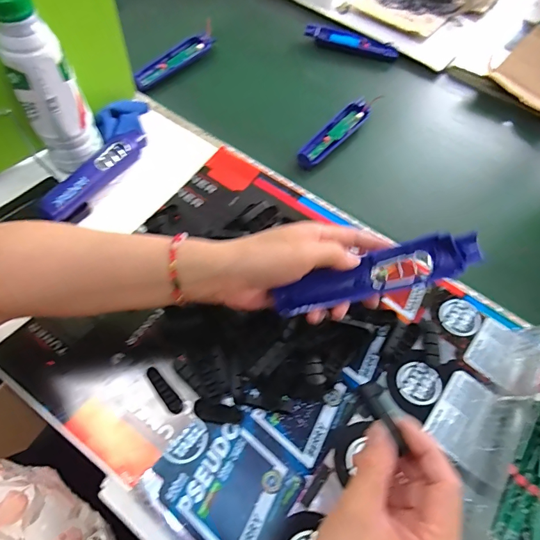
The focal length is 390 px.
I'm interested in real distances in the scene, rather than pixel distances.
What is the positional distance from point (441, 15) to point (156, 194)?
692 millimetres

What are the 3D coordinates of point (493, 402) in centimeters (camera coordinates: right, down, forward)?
(21.8, 12.9, 37.7)

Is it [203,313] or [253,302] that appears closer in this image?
[253,302]

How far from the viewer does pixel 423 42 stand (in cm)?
72.6

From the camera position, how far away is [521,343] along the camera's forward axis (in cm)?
39.2

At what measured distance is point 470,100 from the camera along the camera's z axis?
0.70m

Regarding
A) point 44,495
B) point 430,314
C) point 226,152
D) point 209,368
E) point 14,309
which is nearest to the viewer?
point 44,495

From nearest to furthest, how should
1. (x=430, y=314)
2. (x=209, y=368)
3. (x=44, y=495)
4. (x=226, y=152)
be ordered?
(x=44, y=495), (x=209, y=368), (x=430, y=314), (x=226, y=152)

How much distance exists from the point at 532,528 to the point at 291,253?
299 mm

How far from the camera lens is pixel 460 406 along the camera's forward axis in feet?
1.29

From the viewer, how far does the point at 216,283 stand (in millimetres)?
300

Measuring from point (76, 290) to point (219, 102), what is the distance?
490 mm

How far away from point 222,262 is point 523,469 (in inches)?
12.31

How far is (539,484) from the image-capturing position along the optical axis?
32.3 centimetres

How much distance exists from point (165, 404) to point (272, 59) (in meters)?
0.61

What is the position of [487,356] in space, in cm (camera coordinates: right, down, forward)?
(23.7, 9.4, 42.0)

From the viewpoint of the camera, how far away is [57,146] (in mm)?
466

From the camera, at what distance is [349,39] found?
699 millimetres

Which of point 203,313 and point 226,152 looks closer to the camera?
point 203,313

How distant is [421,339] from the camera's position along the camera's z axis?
16.68 inches

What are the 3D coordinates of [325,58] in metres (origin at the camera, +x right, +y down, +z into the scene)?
(0.103, -0.393, 0.719)

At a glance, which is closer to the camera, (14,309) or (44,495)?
(44,495)

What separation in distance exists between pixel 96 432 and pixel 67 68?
366 mm
